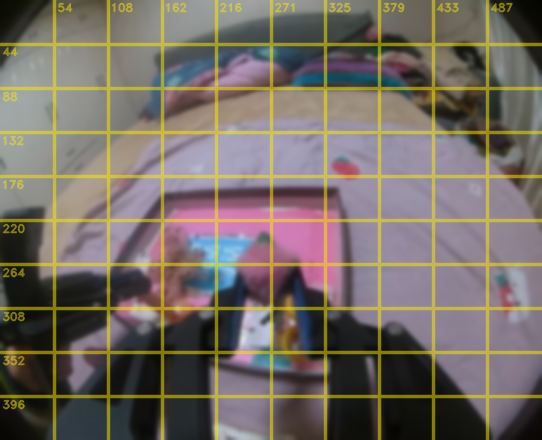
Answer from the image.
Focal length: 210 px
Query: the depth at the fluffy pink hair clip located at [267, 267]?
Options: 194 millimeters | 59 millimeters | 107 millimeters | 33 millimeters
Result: 107 millimeters
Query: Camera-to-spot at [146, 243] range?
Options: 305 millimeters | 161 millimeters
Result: 305 millimeters
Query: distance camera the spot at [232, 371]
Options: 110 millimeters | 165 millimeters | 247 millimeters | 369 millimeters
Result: 165 millimeters
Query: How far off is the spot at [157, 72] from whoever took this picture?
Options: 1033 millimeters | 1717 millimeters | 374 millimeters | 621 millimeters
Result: 1717 millimeters
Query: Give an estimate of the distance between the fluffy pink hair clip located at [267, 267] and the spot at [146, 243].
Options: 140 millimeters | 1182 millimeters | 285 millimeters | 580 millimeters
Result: 285 millimeters
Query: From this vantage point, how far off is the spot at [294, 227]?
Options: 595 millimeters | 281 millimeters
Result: 281 millimeters
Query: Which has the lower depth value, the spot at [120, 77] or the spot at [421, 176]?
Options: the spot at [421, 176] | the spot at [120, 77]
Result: the spot at [421, 176]
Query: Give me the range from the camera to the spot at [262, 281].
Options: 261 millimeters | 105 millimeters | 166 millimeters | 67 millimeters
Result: 105 millimeters
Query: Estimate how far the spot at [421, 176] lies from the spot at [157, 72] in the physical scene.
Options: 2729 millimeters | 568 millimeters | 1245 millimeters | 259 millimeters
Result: 2729 millimeters
